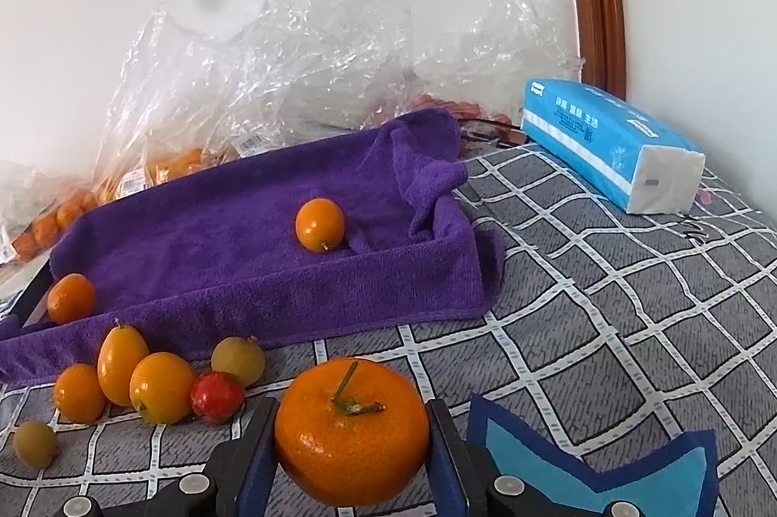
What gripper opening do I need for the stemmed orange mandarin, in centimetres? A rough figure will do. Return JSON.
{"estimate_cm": 4}
